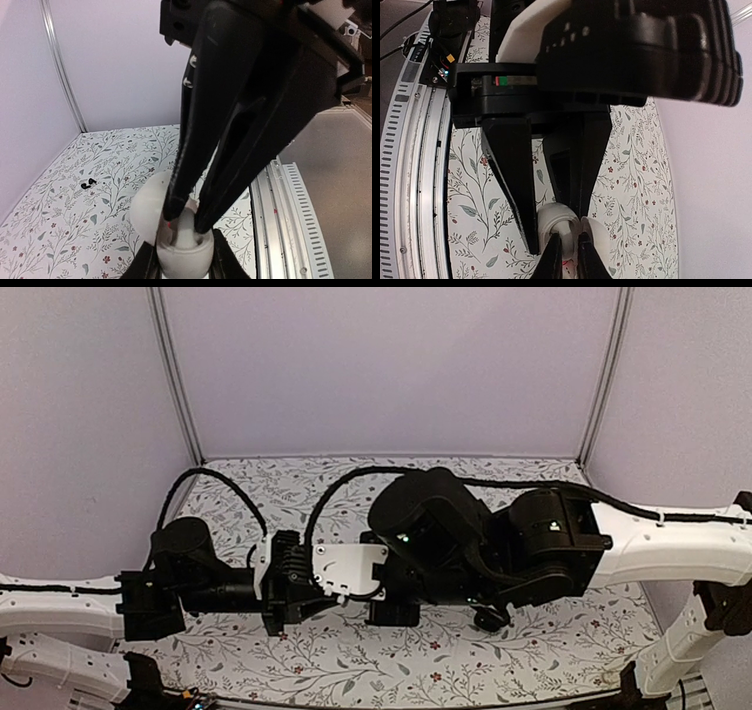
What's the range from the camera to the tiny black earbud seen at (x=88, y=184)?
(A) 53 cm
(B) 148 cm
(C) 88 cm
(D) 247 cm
(A)

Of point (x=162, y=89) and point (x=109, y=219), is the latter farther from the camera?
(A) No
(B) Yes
(A)

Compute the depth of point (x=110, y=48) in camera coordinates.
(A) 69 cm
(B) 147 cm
(A)

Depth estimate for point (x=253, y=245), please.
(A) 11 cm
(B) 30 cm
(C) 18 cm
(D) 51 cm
(B)

